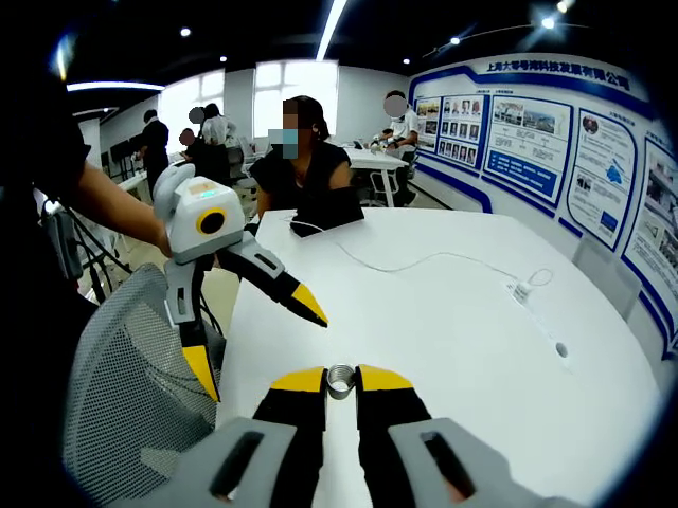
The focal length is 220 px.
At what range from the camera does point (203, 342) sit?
15.1cm

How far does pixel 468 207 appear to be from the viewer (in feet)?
8.87

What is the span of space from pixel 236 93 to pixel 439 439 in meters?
5.05

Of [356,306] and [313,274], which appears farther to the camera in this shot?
[313,274]

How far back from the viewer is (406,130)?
2.18m

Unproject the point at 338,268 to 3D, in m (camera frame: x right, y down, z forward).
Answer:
(-0.009, 0.013, 0.465)

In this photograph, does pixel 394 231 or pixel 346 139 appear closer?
pixel 394 231

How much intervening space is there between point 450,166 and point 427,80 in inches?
73.57

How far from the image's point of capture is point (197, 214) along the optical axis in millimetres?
146

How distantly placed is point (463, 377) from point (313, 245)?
17.00 inches

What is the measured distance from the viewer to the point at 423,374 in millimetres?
265

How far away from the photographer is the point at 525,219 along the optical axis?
173.8cm

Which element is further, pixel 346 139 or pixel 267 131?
pixel 346 139

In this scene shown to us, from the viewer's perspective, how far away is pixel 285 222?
25.42 inches

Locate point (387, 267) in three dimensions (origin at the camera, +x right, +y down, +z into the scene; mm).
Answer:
(96, 11, 477)

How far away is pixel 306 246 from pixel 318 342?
0.927 ft

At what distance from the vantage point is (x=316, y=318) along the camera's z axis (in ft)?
0.70

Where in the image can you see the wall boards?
(530, 118)
